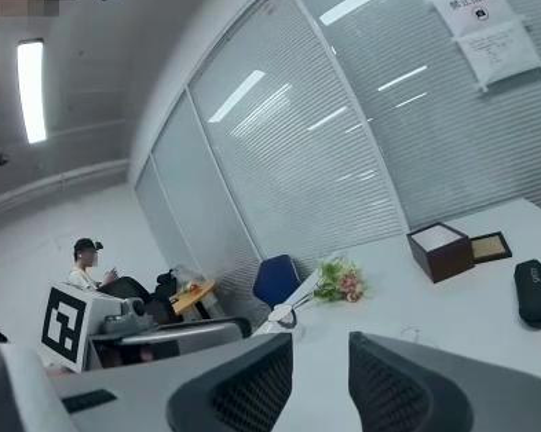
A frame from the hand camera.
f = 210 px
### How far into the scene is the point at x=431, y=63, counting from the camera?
618 mm

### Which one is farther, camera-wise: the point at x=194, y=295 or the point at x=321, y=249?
The point at x=194, y=295

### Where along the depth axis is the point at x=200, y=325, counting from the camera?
171 mm

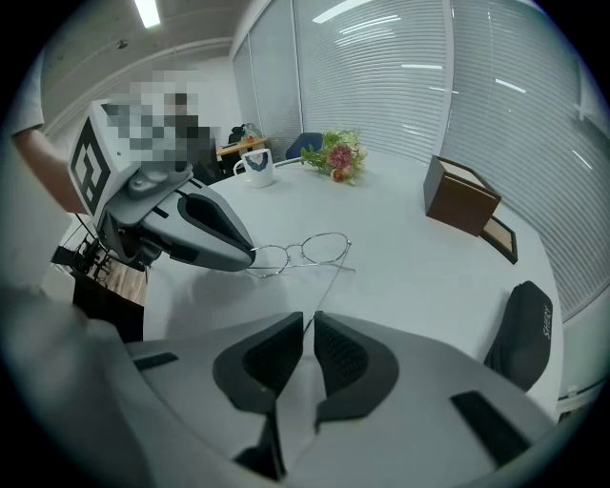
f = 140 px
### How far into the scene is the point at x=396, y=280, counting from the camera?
158 mm

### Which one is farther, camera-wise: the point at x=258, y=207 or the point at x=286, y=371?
The point at x=258, y=207

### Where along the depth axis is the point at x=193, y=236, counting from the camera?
94 mm

